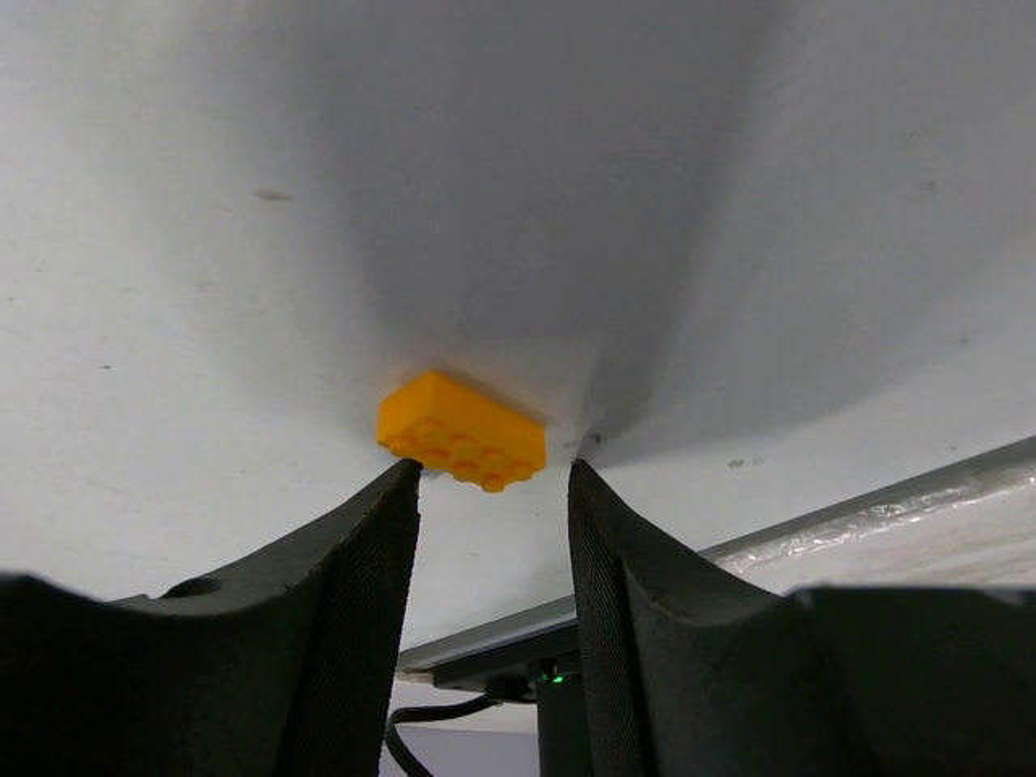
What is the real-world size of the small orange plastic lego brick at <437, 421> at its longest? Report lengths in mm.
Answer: 34 mm
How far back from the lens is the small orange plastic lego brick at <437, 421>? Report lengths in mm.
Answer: 116 mm
